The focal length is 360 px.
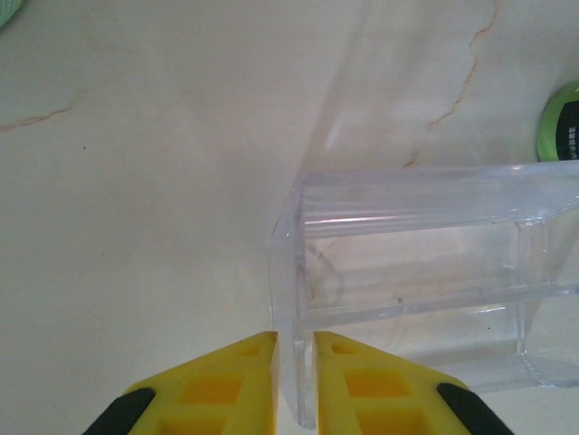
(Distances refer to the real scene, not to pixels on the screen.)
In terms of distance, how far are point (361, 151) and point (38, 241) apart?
0.118m

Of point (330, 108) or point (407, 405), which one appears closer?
point (407, 405)

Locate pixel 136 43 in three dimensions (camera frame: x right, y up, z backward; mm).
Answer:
(-52, 58, -118)

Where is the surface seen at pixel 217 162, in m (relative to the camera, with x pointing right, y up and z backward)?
(-0.026, 0.019, -0.126)

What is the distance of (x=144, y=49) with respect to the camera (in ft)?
0.389

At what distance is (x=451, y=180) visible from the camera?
0.136 metres

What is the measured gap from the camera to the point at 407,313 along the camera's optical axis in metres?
0.143

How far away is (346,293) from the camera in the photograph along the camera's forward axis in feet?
0.453

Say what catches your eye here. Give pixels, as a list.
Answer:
- empty clear plastic box [416,272]

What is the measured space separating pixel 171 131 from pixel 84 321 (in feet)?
0.242

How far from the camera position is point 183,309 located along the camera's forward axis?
0.130 meters

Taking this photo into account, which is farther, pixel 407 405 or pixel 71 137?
pixel 71 137

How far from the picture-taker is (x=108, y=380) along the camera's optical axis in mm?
129

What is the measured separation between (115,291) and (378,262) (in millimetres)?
98

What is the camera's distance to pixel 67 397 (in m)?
0.128

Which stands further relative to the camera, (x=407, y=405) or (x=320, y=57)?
(x=320, y=57)

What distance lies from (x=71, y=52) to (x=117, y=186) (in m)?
0.046

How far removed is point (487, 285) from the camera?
0.146m
